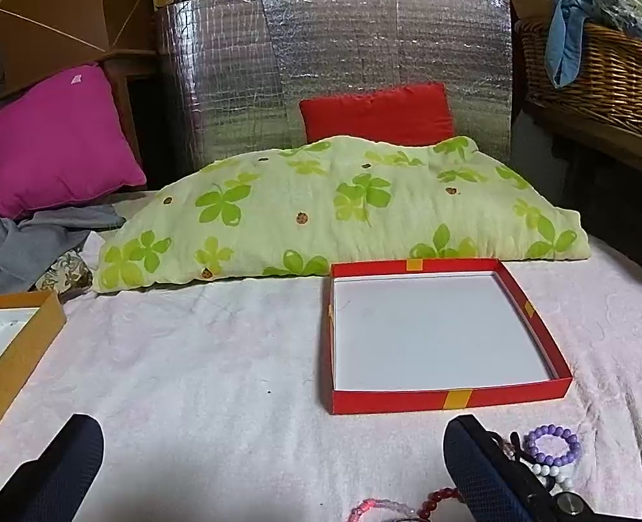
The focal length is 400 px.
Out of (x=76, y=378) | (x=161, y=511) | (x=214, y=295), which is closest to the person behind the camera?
(x=161, y=511)

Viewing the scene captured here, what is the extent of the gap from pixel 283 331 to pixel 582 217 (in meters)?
1.171

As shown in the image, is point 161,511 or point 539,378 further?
point 539,378

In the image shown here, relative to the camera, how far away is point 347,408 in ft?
1.229

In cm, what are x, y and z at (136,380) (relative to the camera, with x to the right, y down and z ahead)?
(-21.8, 14.1, 42.6)

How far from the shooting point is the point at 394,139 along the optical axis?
1.050 m

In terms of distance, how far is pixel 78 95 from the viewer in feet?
2.505

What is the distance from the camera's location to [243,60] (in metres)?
1.042

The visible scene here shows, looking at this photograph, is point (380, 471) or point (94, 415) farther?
point (94, 415)

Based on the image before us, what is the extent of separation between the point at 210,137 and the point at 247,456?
1.018 meters

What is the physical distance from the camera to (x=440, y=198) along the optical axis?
63.8cm

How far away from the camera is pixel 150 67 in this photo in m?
1.030

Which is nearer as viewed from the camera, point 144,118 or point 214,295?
point 214,295

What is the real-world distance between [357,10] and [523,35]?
17.77 inches

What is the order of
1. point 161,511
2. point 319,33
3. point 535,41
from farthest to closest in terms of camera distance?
1. point 319,33
2. point 535,41
3. point 161,511

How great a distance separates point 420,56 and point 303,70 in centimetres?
33.5

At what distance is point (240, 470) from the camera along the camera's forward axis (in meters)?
0.323

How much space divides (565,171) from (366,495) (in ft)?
4.077

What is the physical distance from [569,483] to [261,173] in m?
0.646

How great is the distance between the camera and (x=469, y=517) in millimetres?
268

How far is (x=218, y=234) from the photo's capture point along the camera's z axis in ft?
2.039

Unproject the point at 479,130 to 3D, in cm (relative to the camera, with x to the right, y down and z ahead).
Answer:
(47.6, -39.4, 109.1)

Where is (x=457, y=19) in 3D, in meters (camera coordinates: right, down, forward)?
(0.402, -0.682, 0.943)
